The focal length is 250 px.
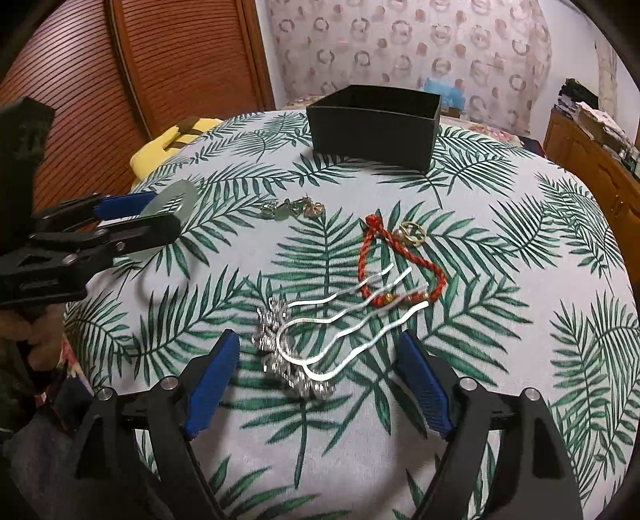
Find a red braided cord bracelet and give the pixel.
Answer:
(400, 260)

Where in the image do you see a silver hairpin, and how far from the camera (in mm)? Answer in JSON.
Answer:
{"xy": [272, 339], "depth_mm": 124}

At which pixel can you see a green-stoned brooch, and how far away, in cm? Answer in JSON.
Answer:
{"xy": [292, 210], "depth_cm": 19.6}

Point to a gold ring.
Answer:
(414, 234)

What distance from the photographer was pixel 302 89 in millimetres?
1823

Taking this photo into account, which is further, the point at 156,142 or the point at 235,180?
the point at 156,142

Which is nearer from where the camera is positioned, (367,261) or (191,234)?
(367,261)

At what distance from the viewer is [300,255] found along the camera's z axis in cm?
16.6

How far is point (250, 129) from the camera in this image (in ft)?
1.144

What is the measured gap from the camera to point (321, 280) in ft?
0.499

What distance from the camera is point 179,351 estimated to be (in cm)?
13.2

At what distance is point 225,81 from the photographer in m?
0.862

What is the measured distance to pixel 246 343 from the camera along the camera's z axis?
132mm

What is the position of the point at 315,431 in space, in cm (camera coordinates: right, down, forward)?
(-0.1, 7.7, 9.9)

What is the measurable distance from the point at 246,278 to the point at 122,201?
0.125m

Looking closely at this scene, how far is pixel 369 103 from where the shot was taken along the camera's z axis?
278 millimetres

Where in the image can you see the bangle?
[176, 200]

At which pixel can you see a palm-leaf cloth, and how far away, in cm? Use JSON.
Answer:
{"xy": [520, 240], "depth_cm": 14.9}

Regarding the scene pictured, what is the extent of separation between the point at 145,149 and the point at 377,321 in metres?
0.723

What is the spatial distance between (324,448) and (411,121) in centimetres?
24.1

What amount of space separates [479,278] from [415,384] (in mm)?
89

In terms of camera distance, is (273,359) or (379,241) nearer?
(273,359)

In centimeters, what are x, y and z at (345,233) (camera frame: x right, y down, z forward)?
(1.9, -2.6, 17.3)
